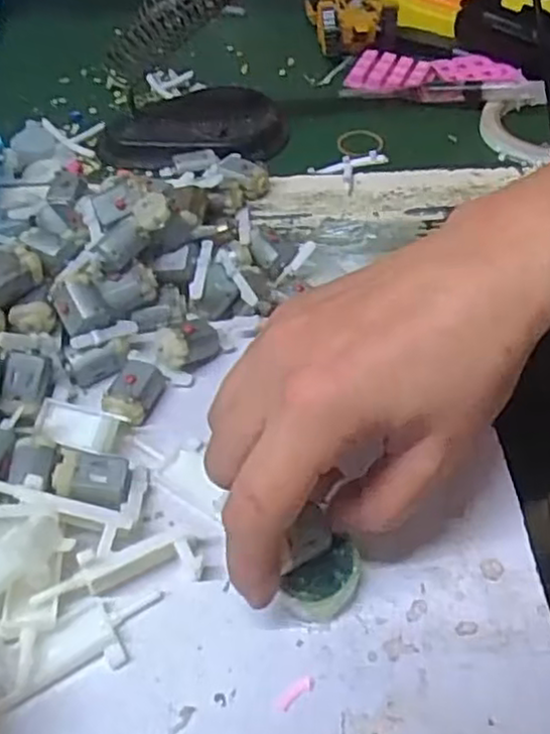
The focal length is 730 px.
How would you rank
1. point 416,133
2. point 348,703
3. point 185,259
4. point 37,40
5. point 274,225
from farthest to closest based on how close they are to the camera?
point 37,40 → point 416,133 → point 274,225 → point 185,259 → point 348,703

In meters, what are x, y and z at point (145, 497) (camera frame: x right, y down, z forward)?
(-0.052, 0.052, 0.310)

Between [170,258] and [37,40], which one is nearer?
[170,258]

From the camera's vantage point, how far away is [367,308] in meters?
0.228

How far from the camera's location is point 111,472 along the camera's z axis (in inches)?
11.92

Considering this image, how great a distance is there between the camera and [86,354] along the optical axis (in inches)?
13.28

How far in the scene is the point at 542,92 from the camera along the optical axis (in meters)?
0.472

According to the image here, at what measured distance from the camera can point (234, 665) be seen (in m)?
0.268

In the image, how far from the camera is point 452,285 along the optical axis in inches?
8.94

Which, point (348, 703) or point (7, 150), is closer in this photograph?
point (348, 703)

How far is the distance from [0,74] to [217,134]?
19.4 centimetres

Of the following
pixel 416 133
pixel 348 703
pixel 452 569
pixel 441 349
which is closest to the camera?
pixel 441 349

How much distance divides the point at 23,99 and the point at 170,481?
0.335m

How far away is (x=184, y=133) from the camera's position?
45.1 cm

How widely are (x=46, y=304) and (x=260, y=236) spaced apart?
0.363ft

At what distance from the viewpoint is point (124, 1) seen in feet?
2.187

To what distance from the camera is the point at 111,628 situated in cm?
27.5

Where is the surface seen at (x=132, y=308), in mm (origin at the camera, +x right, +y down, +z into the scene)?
(-68, -29, 354)

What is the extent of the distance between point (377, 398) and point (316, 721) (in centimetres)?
11.6

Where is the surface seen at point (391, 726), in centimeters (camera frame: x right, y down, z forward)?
(3.9, 11.8, 25.3)

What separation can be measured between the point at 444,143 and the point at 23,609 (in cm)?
36.0

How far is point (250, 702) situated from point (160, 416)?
12.5cm

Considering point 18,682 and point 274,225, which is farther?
point 274,225
